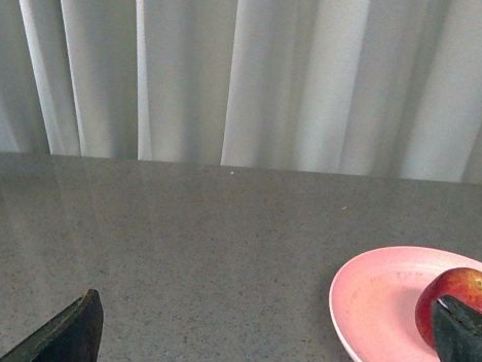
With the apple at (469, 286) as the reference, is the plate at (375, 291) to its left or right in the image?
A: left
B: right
A
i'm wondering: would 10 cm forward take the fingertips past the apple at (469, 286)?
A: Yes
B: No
B
